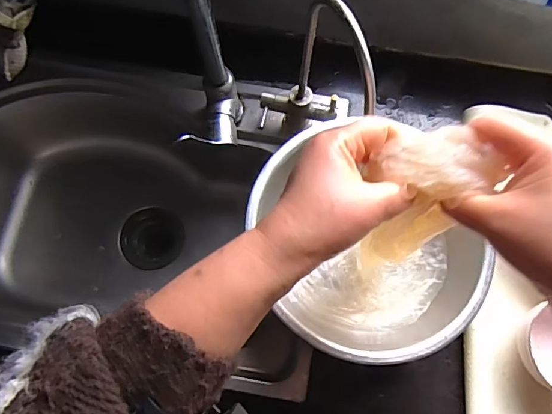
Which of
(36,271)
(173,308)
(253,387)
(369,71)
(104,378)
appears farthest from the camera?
(36,271)

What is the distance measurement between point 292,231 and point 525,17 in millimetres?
534

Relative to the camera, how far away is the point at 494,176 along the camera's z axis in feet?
0.83

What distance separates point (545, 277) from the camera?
0.22 meters

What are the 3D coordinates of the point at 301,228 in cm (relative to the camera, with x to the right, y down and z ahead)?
(1.4, 1.3, 23.9)

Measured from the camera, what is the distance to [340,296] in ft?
1.73

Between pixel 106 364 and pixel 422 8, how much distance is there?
2.046 ft

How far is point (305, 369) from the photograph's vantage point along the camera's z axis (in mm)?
508

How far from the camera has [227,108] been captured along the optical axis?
22.16 inches

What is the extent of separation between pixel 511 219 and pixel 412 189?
54mm

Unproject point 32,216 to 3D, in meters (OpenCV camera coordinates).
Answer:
(-0.413, 0.018, 0.708)

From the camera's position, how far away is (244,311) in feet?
0.79

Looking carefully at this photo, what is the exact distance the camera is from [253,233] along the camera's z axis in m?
0.25

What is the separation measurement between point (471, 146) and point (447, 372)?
1.210ft

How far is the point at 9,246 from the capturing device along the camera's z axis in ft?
2.24

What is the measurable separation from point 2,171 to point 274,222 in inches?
23.69

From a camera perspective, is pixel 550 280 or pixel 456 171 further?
pixel 456 171

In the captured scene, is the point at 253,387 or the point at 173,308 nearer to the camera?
the point at 173,308

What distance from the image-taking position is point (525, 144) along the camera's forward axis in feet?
0.77

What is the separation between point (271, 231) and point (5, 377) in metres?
0.16

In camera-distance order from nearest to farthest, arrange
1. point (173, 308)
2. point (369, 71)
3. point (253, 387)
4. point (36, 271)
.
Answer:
1. point (173, 308)
2. point (369, 71)
3. point (253, 387)
4. point (36, 271)

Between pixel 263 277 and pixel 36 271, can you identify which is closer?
pixel 263 277

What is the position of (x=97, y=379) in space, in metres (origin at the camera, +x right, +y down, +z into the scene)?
(-0.091, 0.088, 0.209)
